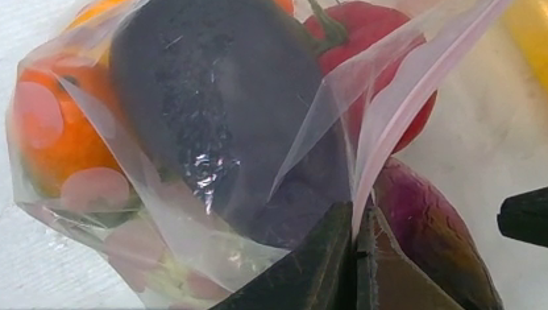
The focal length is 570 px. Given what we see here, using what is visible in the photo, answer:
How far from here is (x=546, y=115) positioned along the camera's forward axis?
0.376 meters

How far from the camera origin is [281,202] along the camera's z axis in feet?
0.596

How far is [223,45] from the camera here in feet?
0.656

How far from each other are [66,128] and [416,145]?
219mm

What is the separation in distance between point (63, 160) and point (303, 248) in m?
0.158

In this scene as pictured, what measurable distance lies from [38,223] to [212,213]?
0.200 metres

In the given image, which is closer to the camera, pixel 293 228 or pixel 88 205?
pixel 293 228

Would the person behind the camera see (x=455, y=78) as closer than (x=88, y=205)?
No

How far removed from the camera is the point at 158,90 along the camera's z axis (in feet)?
0.677

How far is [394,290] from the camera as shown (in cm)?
8.7

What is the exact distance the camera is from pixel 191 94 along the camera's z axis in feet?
0.656

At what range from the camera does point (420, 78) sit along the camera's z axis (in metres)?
0.134

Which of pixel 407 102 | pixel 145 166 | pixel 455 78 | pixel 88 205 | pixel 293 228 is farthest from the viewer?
pixel 455 78

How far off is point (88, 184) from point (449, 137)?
23.2 centimetres

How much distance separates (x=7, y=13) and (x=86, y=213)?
190 millimetres

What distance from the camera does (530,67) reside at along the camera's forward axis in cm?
38.1

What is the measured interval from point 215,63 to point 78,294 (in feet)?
0.682

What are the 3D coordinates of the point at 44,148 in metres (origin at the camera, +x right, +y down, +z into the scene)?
(-0.088, -0.003, 0.242)

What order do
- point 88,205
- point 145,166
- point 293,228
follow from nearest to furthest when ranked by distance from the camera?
point 293,228 < point 145,166 < point 88,205

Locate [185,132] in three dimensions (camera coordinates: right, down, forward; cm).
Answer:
(-2.9, -0.8, 19.9)

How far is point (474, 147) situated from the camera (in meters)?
0.371

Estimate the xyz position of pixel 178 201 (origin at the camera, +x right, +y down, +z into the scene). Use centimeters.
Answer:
(-3.1, 1.5, 20.1)

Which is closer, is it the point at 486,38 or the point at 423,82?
the point at 423,82
